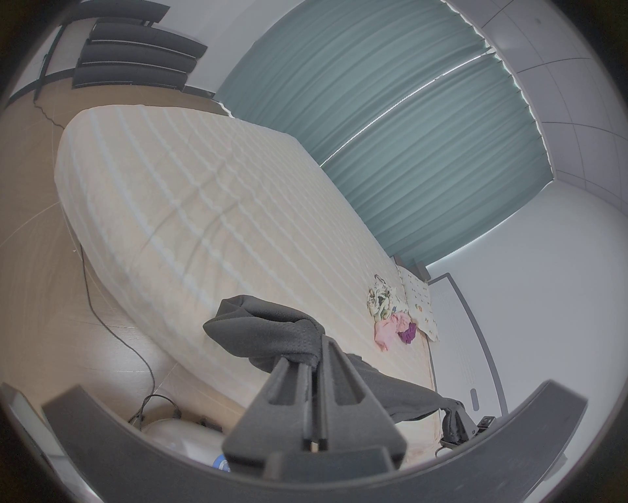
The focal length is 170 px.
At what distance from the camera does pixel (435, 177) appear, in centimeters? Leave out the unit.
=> 139
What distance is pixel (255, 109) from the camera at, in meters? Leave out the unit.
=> 1.53
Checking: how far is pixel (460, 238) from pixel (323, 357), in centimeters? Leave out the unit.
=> 232
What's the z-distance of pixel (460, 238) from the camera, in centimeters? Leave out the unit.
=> 160
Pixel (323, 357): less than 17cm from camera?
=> yes
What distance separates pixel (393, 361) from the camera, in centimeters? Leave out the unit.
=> 61
